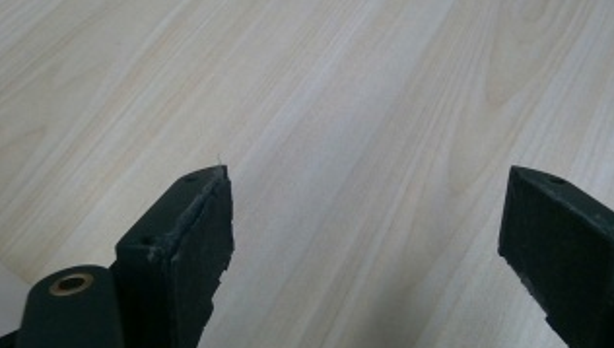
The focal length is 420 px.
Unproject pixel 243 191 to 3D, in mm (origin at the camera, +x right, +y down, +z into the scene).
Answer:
(-24, 7, 166)

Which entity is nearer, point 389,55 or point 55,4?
point 389,55

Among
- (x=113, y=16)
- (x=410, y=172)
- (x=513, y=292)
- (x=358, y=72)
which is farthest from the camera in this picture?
(x=113, y=16)

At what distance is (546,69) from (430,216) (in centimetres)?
8.6

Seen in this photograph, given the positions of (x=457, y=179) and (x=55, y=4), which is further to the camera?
(x=55, y=4)

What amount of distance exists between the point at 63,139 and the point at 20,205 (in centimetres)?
3.2

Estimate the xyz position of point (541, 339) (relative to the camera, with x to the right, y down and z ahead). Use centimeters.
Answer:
(7.5, 5.3, 13.0)

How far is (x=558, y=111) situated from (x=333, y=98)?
92mm

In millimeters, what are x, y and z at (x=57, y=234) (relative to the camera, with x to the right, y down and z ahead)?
(-96, 23, 169)

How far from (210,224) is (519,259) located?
0.067 metres

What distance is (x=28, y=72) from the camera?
209 mm

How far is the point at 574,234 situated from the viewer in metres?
0.073

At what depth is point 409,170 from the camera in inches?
6.35

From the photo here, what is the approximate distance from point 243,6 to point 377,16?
6.7 centimetres

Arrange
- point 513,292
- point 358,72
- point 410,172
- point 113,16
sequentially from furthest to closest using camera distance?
point 113,16 > point 358,72 > point 410,172 > point 513,292

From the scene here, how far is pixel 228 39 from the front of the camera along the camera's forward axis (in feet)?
0.664

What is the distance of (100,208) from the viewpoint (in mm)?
171

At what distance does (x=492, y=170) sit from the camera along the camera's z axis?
0.157m

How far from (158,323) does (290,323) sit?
79 millimetres

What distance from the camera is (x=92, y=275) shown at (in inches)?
2.77

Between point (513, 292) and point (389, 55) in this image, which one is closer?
point (513, 292)

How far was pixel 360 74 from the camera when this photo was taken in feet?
0.602

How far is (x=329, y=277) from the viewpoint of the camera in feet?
0.485
